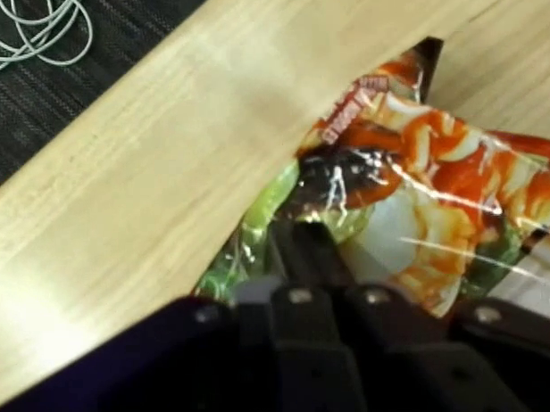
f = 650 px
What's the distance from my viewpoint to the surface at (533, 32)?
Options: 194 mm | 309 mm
194 mm
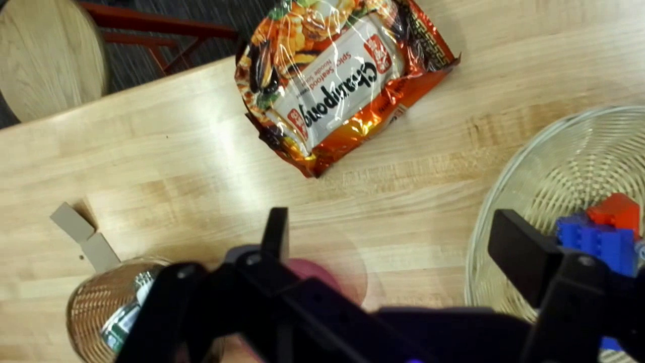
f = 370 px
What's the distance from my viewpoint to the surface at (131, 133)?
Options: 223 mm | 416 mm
416 mm
